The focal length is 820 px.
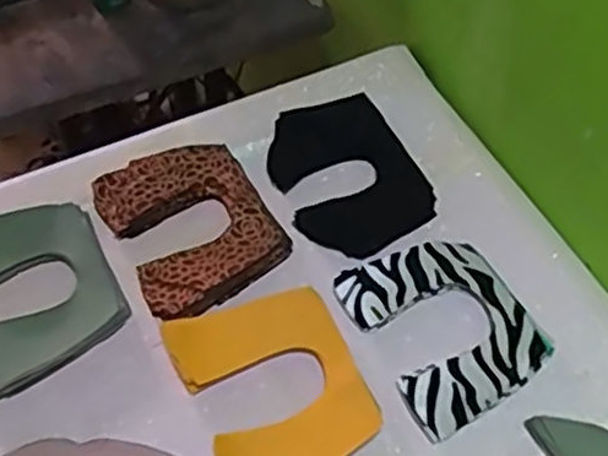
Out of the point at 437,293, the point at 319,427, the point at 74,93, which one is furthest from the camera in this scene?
the point at 74,93

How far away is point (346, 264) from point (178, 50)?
0.318 m

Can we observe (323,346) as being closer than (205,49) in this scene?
Yes

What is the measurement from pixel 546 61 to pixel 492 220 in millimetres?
151

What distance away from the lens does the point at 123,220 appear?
2.315 feet

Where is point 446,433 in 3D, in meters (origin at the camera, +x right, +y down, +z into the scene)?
(0.106, 0.153, 0.615)

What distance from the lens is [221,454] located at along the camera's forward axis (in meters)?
0.590

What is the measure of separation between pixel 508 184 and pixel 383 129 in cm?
13.5

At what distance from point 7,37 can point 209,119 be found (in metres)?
0.263

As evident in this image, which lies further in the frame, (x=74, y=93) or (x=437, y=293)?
(x=74, y=93)

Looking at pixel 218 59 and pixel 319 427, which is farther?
pixel 218 59

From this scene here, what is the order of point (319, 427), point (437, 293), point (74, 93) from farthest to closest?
point (74, 93), point (437, 293), point (319, 427)

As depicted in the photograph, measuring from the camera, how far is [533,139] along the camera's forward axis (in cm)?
71.3

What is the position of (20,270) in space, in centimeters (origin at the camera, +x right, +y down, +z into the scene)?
(-24.0, 3.6, 68.7)

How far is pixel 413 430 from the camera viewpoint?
615 millimetres

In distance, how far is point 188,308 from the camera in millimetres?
662

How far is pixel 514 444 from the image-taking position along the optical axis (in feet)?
2.021

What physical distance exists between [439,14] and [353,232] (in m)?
0.238

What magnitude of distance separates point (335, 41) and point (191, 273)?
1.246 feet

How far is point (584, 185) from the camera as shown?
0.670m

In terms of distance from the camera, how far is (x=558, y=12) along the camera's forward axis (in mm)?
648

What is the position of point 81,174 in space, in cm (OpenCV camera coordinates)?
(-20.1, -4.8, 73.4)

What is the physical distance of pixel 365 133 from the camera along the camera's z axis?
2.531ft
